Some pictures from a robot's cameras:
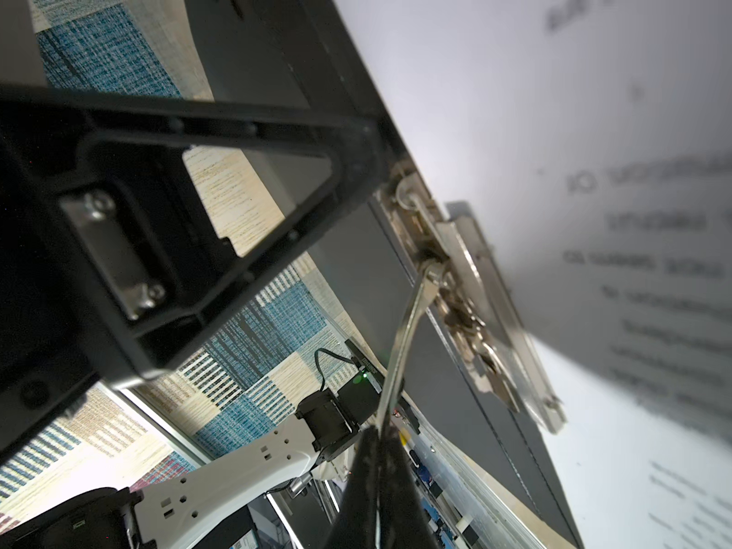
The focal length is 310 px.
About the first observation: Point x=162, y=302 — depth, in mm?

83 mm.

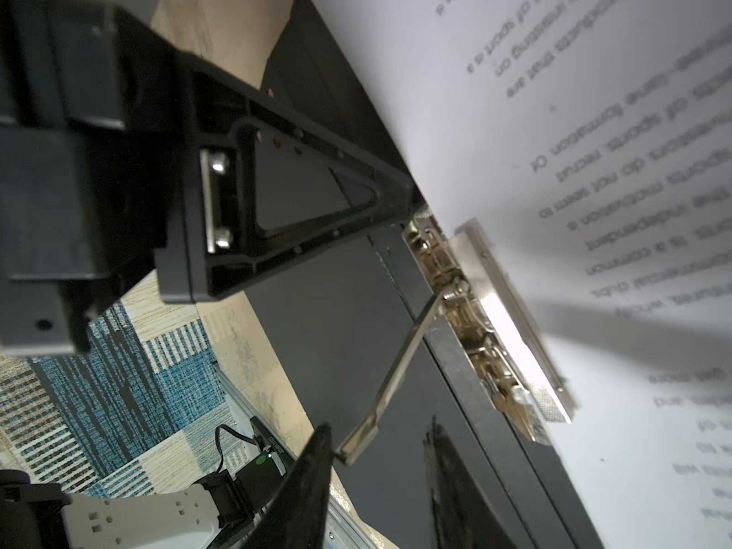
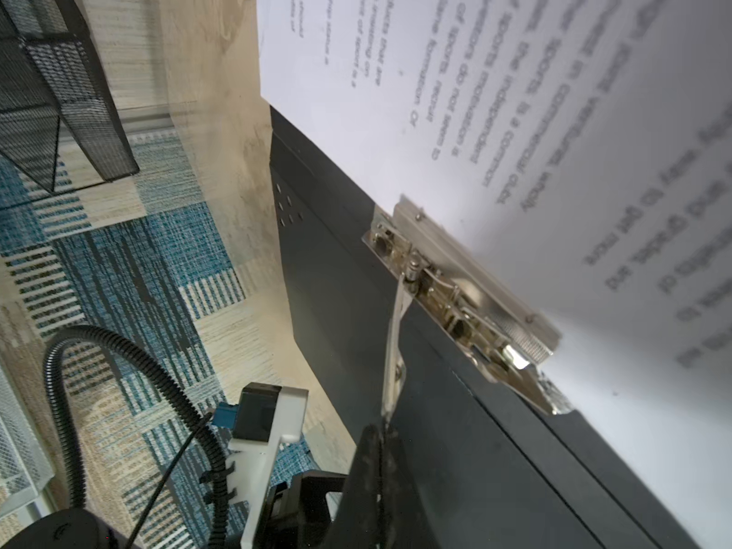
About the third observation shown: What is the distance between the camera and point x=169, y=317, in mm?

625 mm.

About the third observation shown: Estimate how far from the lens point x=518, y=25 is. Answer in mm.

71 mm.

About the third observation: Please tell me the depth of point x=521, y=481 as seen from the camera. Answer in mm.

126 mm.

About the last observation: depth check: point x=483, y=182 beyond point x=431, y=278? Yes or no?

No.

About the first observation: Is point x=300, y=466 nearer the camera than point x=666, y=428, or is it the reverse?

Point x=666, y=428.

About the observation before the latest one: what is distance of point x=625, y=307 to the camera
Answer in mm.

84 mm.

